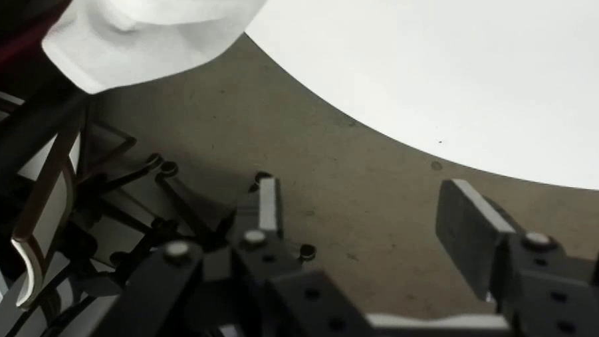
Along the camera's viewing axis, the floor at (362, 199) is 186 centimetres out.
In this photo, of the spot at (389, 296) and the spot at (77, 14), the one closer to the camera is the spot at (77, 14).
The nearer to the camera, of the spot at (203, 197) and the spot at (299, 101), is the spot at (299, 101).
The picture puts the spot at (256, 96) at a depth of 165 centimetres.
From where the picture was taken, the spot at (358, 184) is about 181 centimetres away.
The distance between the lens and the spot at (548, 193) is 166 centimetres.
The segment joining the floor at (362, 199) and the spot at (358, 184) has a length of 8 centimetres.
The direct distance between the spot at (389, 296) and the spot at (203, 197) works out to 96 centimetres.
